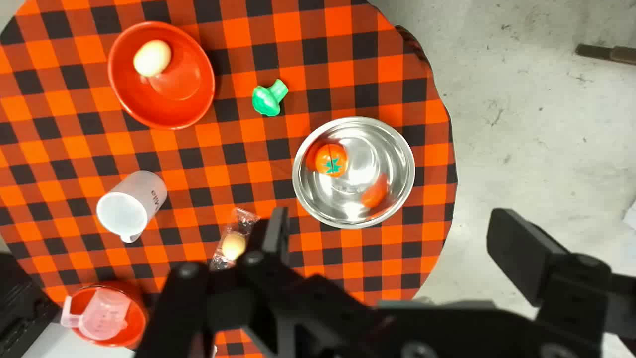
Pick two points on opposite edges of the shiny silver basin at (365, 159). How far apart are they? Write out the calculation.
Actual span ≈ 19.9 cm
Edges: (292, 173), (415, 173)
Span in the image = 415 - 292 = 123 px
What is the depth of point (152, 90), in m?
0.611
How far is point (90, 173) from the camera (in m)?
0.678
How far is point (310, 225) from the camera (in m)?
0.723
